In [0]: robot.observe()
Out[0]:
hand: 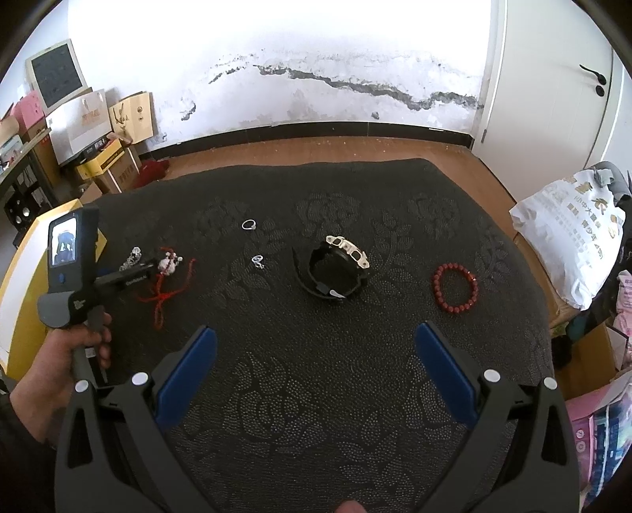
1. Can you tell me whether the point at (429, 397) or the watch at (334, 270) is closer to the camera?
point at (429, 397)
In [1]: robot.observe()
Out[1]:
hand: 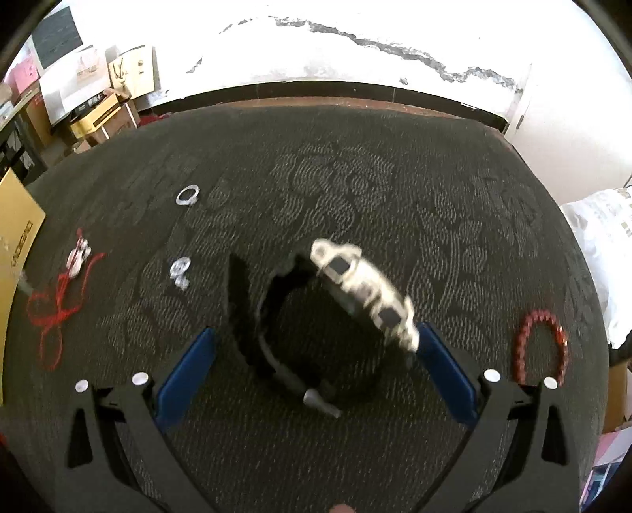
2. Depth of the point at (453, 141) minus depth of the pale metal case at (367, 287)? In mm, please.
127
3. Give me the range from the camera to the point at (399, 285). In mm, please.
124
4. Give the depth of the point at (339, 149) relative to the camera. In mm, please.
183
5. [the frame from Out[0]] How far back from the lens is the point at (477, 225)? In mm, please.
309
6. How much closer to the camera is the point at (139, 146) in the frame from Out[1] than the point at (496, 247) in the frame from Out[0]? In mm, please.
69
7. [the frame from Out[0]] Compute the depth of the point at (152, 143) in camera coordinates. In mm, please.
1308
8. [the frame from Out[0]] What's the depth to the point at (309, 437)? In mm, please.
163
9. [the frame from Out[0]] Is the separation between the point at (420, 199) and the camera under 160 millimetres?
no
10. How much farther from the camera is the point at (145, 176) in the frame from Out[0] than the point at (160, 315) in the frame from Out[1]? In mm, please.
1073
